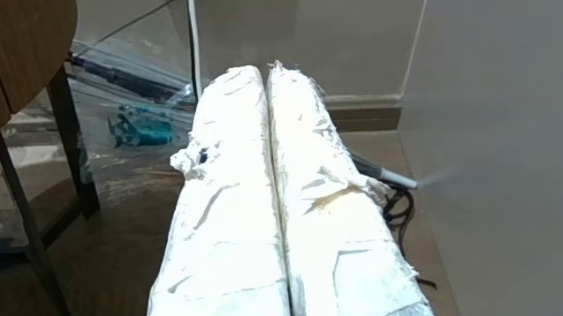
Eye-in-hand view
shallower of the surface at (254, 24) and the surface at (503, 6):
the surface at (503, 6)
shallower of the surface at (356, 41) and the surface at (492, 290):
the surface at (492, 290)
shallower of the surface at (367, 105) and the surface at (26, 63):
the surface at (26, 63)
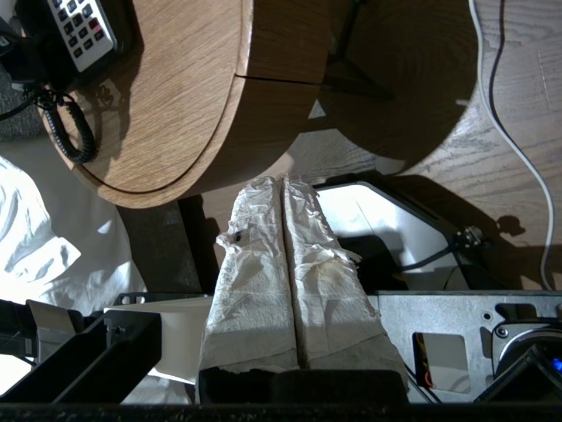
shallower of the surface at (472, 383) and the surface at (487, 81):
the surface at (472, 383)
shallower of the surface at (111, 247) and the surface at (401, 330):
the surface at (401, 330)
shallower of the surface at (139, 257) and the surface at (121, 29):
the surface at (121, 29)
